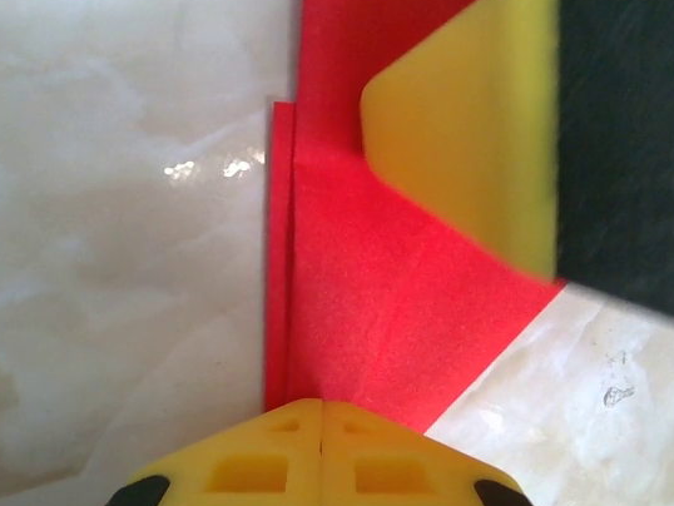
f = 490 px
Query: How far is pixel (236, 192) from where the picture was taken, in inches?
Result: Approx. 3.2 inches.
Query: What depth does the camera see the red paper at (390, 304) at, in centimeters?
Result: Approx. 9.9 centimeters.
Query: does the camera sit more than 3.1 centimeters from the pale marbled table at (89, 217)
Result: Yes.
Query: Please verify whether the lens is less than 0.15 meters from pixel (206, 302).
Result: Yes.
